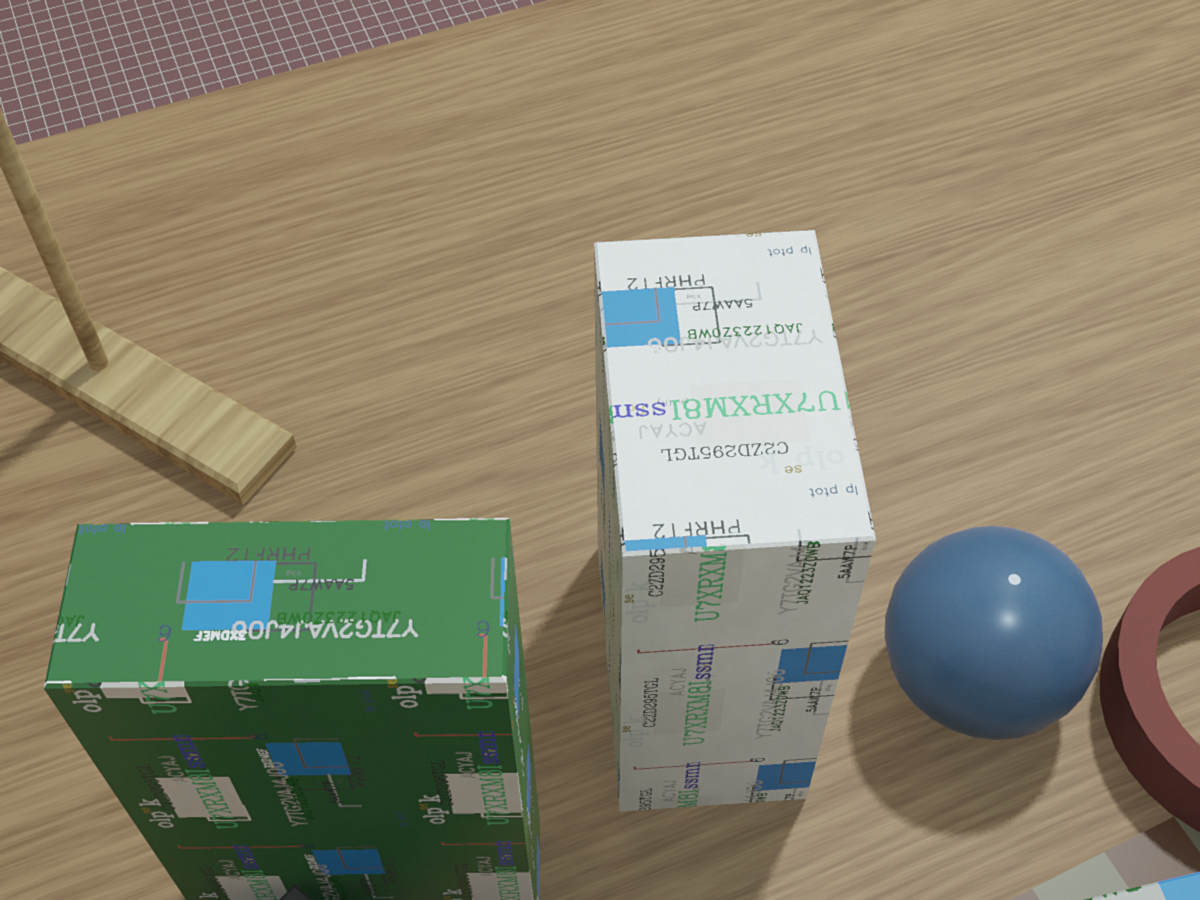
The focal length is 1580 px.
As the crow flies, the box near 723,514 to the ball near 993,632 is 132 mm.
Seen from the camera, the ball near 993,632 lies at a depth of 465 mm.
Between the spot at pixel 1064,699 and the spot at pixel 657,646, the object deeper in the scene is the spot at pixel 1064,699.
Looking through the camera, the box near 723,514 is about 373 mm away.
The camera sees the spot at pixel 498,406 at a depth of 589 mm.
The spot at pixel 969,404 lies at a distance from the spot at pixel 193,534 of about 335 mm.
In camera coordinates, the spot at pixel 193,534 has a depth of 344 mm.
